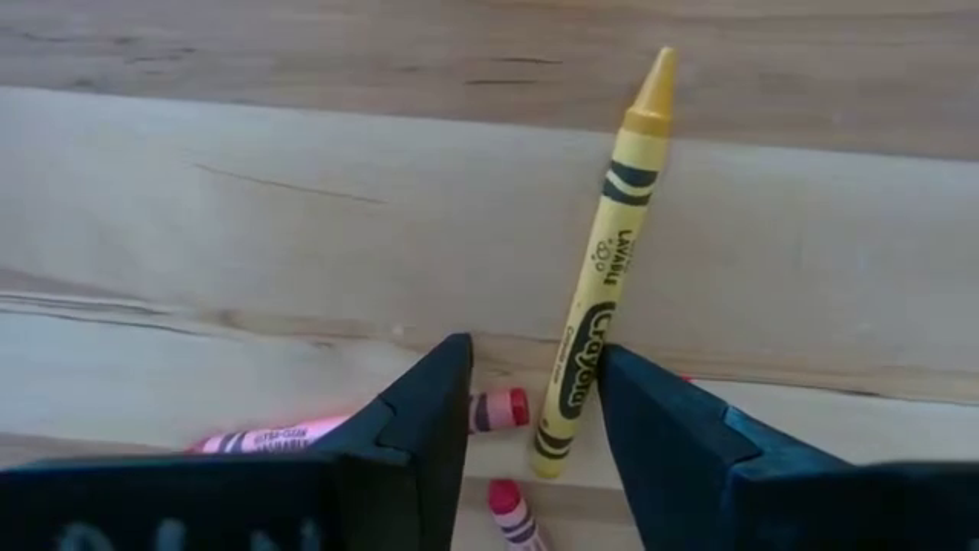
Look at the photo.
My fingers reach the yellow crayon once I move 0.8 centimeters to the right, 2.4 centimeters up and 1.5 centimeters back.
